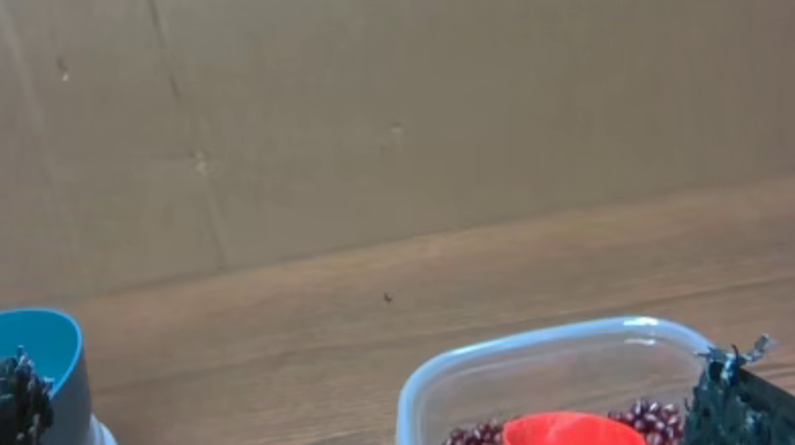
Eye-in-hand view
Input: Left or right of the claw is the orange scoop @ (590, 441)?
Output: right
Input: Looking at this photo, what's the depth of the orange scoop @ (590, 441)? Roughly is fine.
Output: 0.32 meters
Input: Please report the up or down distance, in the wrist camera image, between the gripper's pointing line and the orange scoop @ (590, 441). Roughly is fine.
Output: 0.19 meters down
